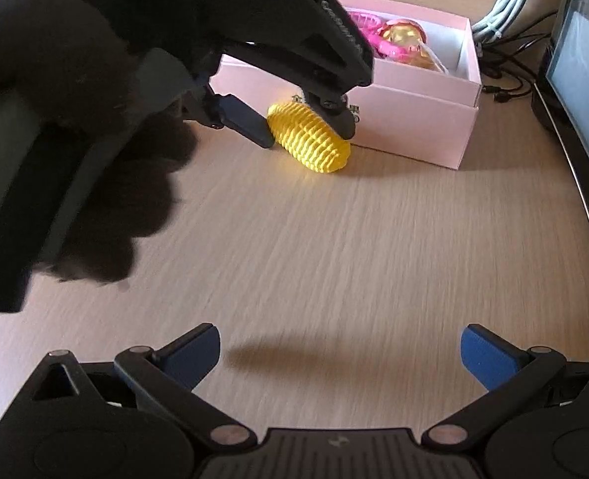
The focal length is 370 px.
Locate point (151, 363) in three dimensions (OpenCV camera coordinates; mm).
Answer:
(-38, 32, 88)

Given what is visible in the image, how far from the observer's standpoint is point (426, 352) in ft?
0.495

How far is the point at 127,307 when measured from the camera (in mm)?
170

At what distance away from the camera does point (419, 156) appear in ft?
0.770

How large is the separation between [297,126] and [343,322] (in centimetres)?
12.1

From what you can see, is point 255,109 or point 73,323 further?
point 255,109

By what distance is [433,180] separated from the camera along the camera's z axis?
0.737 ft

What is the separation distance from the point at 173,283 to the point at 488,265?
0.165m

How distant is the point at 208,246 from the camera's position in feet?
0.633

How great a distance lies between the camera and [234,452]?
0.054 meters

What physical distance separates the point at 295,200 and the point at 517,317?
138mm

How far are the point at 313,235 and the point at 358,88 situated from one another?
0.098 metres

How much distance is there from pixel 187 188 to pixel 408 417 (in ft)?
0.581

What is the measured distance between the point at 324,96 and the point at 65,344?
0.584 feet

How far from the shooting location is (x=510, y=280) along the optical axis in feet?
0.569

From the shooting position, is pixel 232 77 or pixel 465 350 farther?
pixel 232 77

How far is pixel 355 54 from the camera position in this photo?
0.448 ft

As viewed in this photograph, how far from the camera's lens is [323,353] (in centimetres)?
15.3

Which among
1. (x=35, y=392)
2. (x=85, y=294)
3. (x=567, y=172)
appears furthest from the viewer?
(x=567, y=172)

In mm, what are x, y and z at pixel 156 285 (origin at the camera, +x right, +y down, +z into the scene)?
(-70, 23, 178)

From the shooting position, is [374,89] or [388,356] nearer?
[388,356]

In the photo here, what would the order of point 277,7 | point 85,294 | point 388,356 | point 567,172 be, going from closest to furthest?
point 277,7 < point 388,356 < point 85,294 < point 567,172

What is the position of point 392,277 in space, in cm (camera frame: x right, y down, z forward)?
(4.8, 1.9, 17.8)
